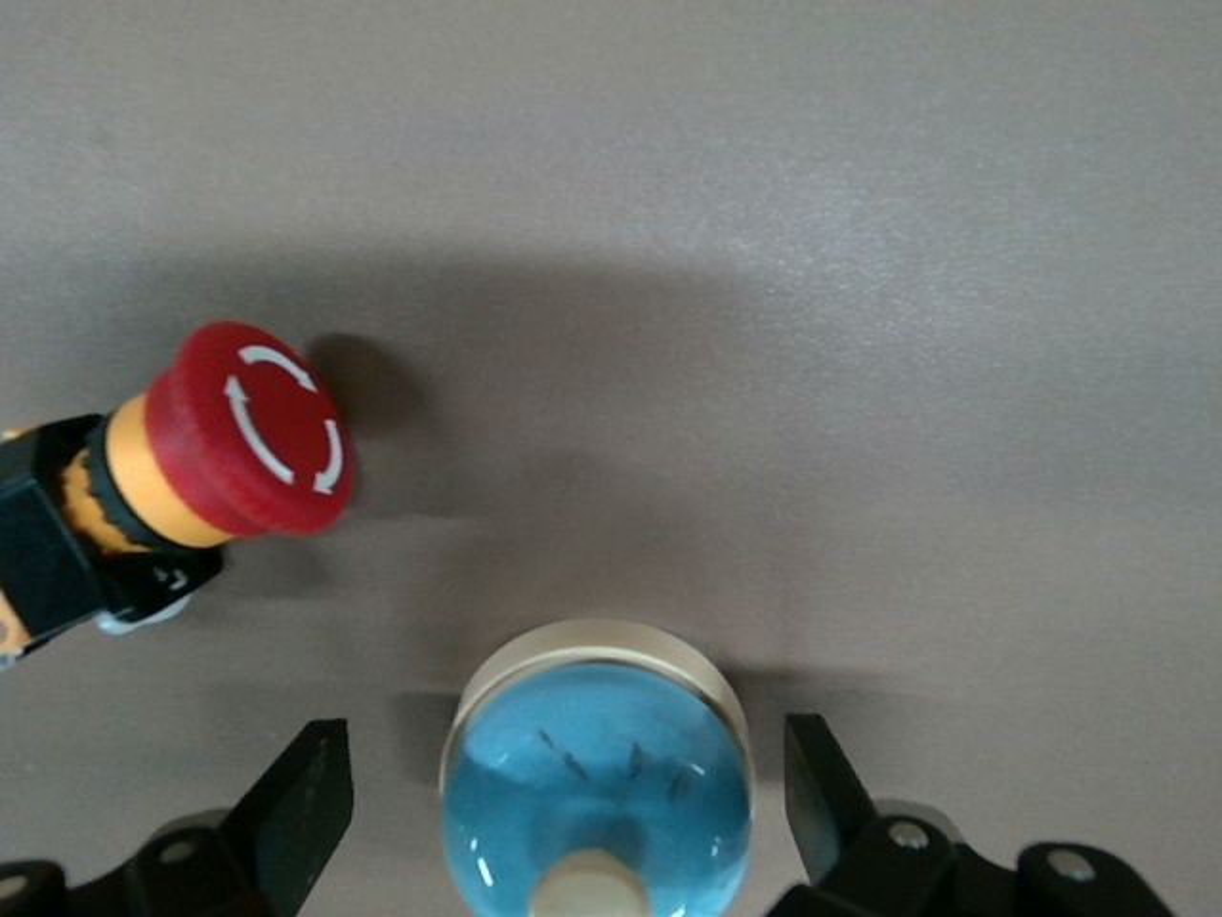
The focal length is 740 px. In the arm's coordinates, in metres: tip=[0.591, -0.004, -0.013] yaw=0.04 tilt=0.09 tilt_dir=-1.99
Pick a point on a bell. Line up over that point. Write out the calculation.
Bell: at (596, 788)
Going straight down, the gripper lands at: (566, 730)
Gap right in the image ≈ 0.010 m
Gap up in the image ≈ 0.013 m (measured in the arm's xy plane; from this camera angle, the point appears below the landing spot)
Image right, in the arm's axes = (cos(yaw), sin(yaw)) = (cos(0.04), sin(0.04)) = (0.999, 0.040)
Image up, in the arm's axes = (-sin(yaw), cos(yaw)) = (-0.040, 0.999)
Move = gap right × image right + gap up × image up = 0.010 × (0.999, 0.040) + 0.013 × (-0.040, 0.999) = (0.009, 0.013) m
New position = tip + move = (0.591, -0.004) + (0.009, 0.013) = (0.600, 0.009) m
Distance to move = √(0.009² + 0.013²) = 0.016 m
Lined up before the move (within 0.02 m)? 0.016 < 0.02, so yes
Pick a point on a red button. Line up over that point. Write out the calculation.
Red button: at (239, 432)
Going straight down, the gripper lands at: (566, 730)
Gap right in the image ≈ -0.046 m
Gap up in the image ≈ 0.073 m
Image right, in the arm's axes = (cos(yaw), sin(yaw)) = (cos(0.04), sin(0.04)) = (0.999, 0.040)
Image up, in the arm's axes = (-sin(yaw), cos(yaw)) = (-0.040, 0.999)
Move = gap right × image right + gap up × image up = -0.046 × (0.999, 0.040) + 0.073 × (-0.040, 0.999) = (-0.049, 0.071) m
New position = tip + move = (0.591, -0.004) + (-0.049, 0.071) = (0.542, 0.067) m
Distance to move = √((-0.049)² + 0.071²) = 0.086 m
Lined up before the move (within 0.02 m)? 0.086 ≥ 0.02, so no
